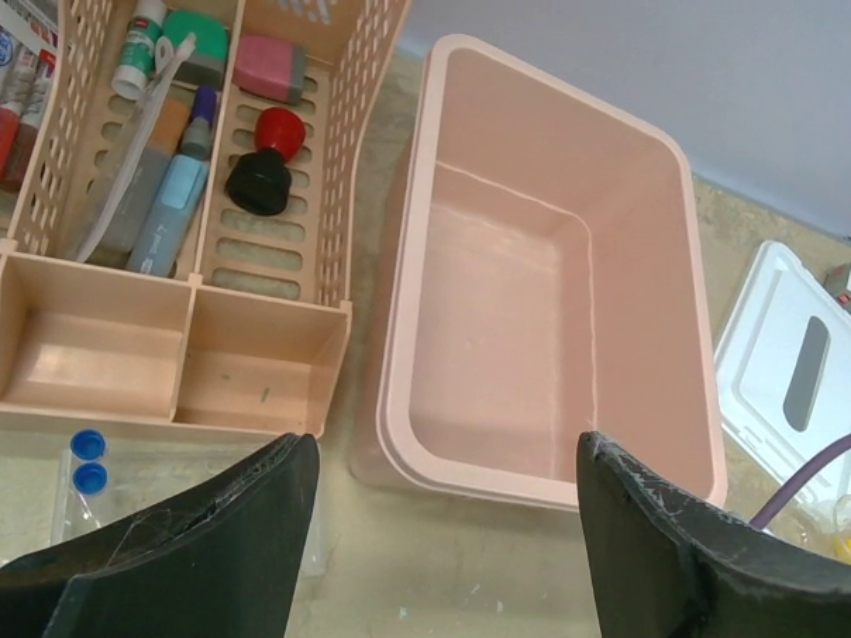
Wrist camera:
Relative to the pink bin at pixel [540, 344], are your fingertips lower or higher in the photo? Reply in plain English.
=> In the photo, the fingertips appear lower than the pink bin at pixel [540, 344].
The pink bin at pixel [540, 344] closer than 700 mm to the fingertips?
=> Yes
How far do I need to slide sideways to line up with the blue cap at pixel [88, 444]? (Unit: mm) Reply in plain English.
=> 166 mm to the left, roughly.
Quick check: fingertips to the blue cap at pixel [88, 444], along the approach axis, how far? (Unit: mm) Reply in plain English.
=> The blue cap at pixel [88, 444] is 66 mm ahead.
